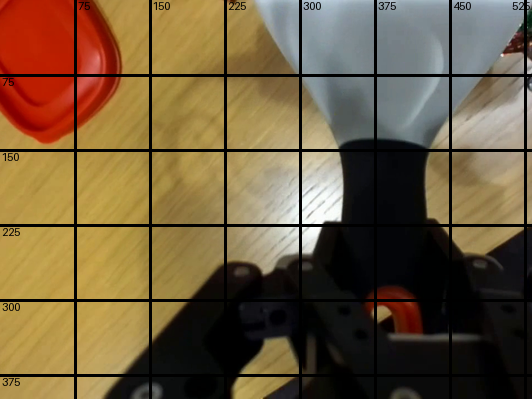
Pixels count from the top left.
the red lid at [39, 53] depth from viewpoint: 30.0 centimeters
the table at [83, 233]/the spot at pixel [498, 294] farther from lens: the table at [83, 233]
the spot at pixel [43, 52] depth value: 29.9 centimeters
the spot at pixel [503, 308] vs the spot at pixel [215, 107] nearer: the spot at pixel [503, 308]
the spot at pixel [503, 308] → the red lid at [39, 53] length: 32.5 centimeters
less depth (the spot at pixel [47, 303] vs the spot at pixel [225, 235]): the spot at pixel [225, 235]
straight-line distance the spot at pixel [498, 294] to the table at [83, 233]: 32.4 centimeters
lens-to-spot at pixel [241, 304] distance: 11.3 centimeters
